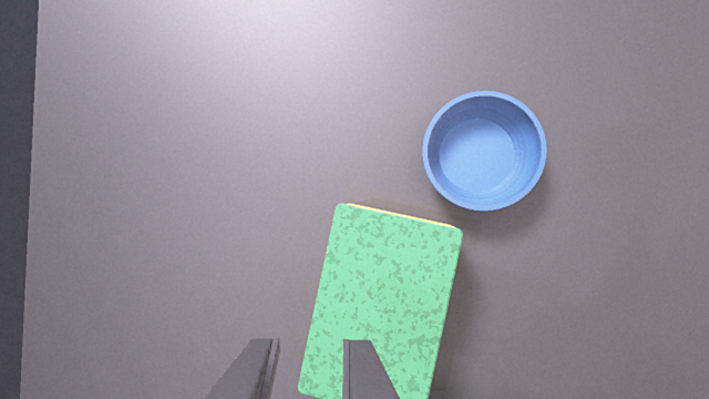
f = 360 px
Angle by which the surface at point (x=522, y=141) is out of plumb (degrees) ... 34 deg
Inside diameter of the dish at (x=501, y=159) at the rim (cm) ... 6.3 cm
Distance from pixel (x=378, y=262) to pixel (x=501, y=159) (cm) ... 10.2 cm
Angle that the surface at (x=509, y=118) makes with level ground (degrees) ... 59 deg
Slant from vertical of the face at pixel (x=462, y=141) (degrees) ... 90 deg
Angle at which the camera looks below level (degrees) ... 83 deg
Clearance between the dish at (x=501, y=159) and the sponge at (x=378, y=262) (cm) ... 1.3 cm
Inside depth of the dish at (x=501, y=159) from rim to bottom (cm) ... 1.9 cm
